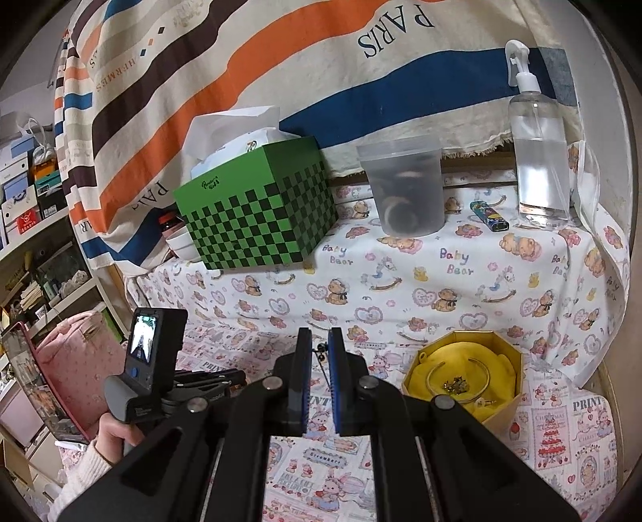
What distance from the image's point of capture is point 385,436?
5.2cm

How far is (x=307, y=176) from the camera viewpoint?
0.281m

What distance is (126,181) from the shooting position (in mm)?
333

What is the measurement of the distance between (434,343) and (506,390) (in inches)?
3.94

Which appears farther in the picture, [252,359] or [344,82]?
[252,359]

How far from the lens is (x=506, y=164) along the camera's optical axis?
0.235 meters

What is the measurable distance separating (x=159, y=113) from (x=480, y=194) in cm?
52.2

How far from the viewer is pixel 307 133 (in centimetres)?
30.2

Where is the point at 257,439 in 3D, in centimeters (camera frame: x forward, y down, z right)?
(5.2, 4.4, -1.6)

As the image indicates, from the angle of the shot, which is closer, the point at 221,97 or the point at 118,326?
the point at 221,97

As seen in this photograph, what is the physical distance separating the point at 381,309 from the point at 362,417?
226mm

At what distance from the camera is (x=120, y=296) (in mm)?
1141

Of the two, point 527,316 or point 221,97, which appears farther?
point 221,97

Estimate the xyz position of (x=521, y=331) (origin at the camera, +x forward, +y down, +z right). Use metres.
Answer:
(0.212, 0.072, 0.240)

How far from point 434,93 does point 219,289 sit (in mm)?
415

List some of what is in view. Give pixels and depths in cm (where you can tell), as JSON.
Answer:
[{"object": "translucent cup", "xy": [410, 189], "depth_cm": 22.0}, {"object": "small dark earring", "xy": [321, 354]}, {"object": "octagonal cardboard jewelry box", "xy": [466, 378], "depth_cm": 19.9}, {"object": "pink bag", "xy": [76, 361]}, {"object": "spray bottle", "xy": [539, 148]}, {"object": "green checkered tissue box", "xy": [257, 204], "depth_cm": 24.7}]

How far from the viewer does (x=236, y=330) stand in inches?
16.92

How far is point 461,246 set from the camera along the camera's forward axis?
20.9 cm
